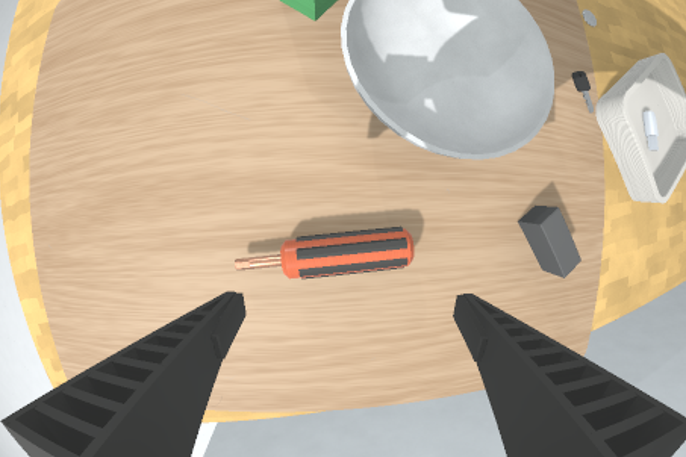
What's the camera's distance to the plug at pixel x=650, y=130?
8.2 inches

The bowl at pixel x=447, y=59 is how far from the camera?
7.5 inches

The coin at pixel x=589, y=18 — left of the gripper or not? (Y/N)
N

